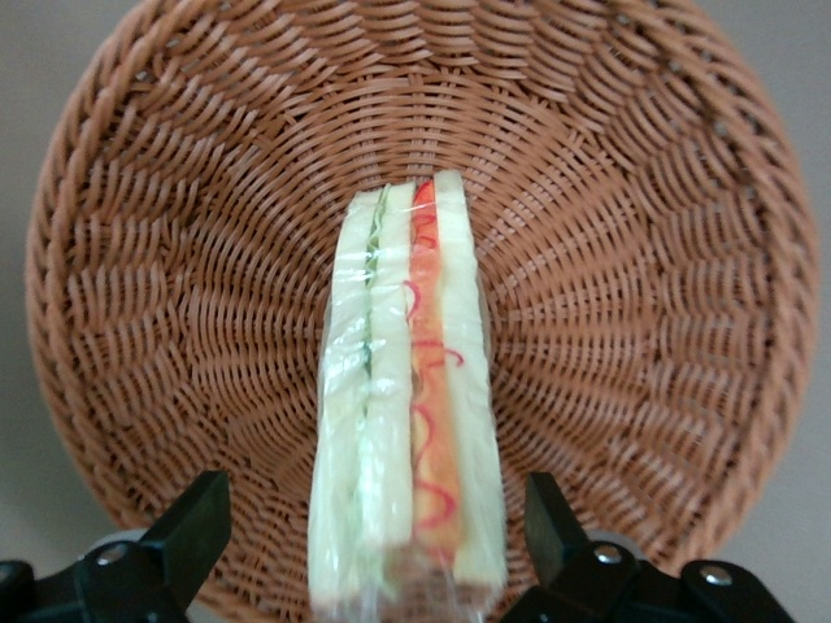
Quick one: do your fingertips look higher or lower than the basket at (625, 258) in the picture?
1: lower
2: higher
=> 1
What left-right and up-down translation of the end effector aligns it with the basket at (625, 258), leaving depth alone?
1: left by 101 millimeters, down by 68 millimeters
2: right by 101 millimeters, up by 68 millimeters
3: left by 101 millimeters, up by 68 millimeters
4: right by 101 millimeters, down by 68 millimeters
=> 2
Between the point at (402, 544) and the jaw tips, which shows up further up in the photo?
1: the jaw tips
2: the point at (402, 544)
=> 1
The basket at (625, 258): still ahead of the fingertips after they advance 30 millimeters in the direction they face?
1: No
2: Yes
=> 2
